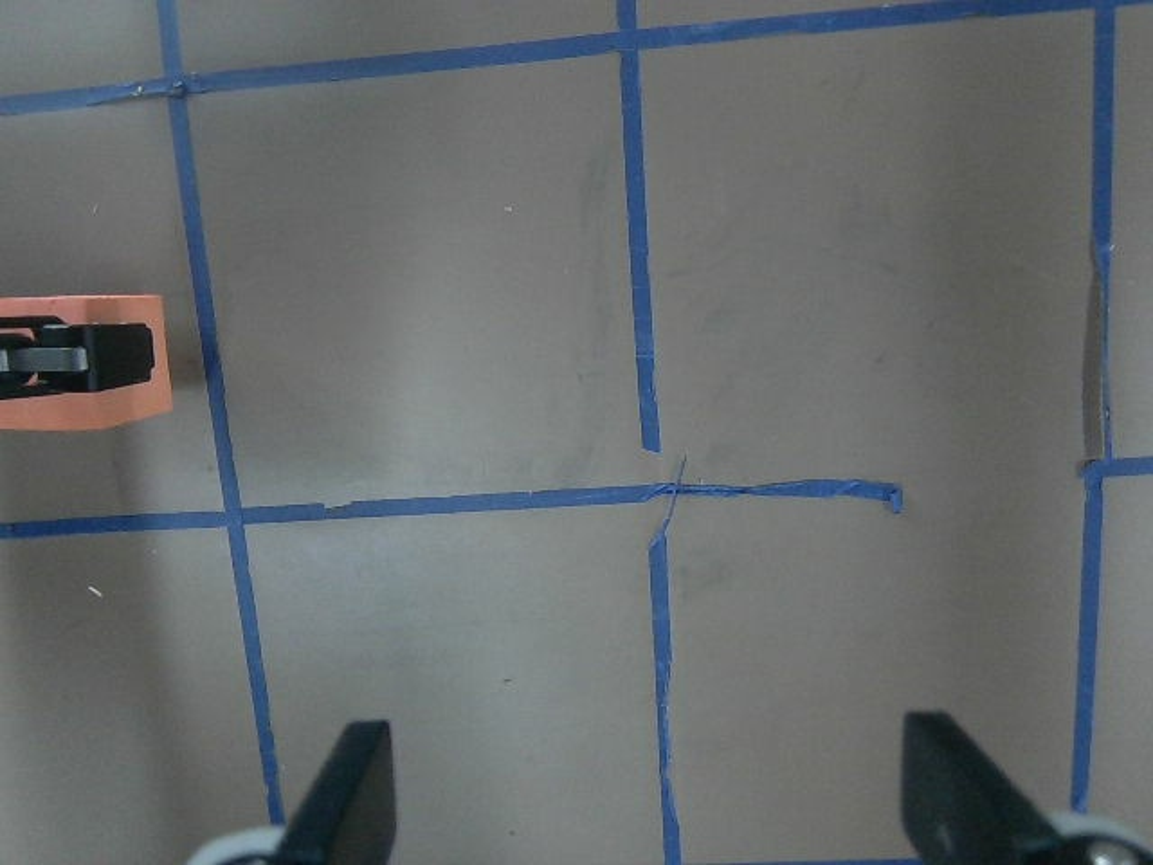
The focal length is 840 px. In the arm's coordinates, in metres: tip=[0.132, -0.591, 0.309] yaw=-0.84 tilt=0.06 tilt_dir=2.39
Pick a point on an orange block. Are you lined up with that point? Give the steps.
Orange block: at (118, 406)
Where the gripper would land: (639, 477)
Gap right in the picture: about -0.251 m
Gap up in the picture: about 0.051 m
Picture right, in the arm's axes = (cos(yaw), sin(yaw)) = (cos(-0.84), sin(-0.84)) = (0.667, -0.745)
Picture up, in the arm's axes = (-sin(yaw), cos(yaw)) = (0.745, 0.667)
Move = gap right * picture right + gap up * picture up = -0.251 * (0.667, -0.745) + 0.051 * (0.745, 0.667) = (-0.129, 0.221) m
New position = tip + move = (0.132, -0.591) + (-0.129, 0.221) = (0.003, -0.370) m
Distance to move = sqrt((-0.129)^2 + 0.221^2) = 0.256 m
Lined up (within 0.02 m)? 0.256 >= 0.02, so no
